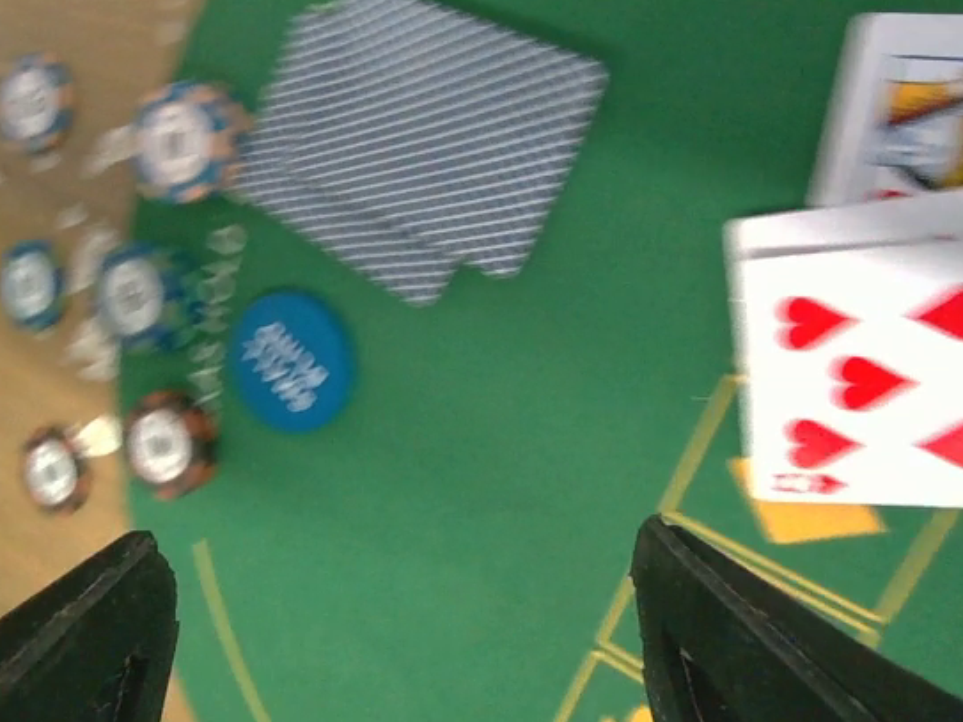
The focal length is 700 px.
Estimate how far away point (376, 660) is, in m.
0.24
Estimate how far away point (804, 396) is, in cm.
16.6
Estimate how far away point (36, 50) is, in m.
0.28
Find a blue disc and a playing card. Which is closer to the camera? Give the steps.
Blue disc: at (289, 346), depth ~ 23.4 cm
Playing card: at (892, 139), depth ~ 15.6 cm
Depths: 15.6 < 23.4
Closer to the camera: playing card
